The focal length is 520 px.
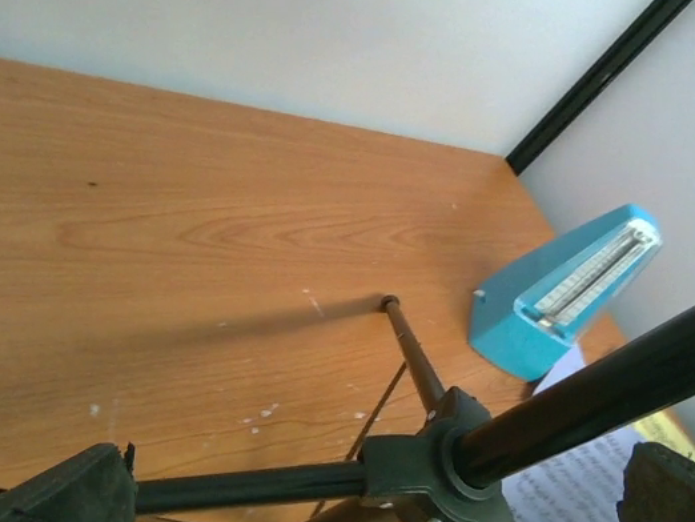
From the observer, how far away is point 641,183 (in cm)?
75.1

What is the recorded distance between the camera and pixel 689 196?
27.46 inches

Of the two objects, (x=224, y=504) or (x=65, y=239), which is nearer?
(x=224, y=504)

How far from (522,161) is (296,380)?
2.128 feet

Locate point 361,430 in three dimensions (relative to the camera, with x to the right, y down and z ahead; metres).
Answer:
(0.011, 0.137, 0.415)

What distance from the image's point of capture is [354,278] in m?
0.522

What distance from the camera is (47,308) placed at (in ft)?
1.170

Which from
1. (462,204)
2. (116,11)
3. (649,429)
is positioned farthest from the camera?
(462,204)

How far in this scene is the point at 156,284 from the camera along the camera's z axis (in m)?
0.409

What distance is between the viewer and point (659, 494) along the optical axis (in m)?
0.077

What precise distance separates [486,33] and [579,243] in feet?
1.074

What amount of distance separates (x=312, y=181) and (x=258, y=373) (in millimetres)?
254

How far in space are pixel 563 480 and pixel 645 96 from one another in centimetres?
57.1

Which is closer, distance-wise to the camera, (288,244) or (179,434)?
(179,434)

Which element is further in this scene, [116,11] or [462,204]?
[462,204]

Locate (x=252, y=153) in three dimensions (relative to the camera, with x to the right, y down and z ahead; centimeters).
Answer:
(-10.1, -11.3, 56.4)

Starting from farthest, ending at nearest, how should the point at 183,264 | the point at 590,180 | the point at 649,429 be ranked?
the point at 590,180 → the point at 649,429 → the point at 183,264

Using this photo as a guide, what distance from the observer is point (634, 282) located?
752 millimetres

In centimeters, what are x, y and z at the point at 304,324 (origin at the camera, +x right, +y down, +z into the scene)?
(-3.7, 5.5, 45.4)

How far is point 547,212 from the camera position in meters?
0.873

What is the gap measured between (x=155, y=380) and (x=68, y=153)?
217mm

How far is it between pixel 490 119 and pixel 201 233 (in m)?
0.529

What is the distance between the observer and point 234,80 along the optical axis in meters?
0.587
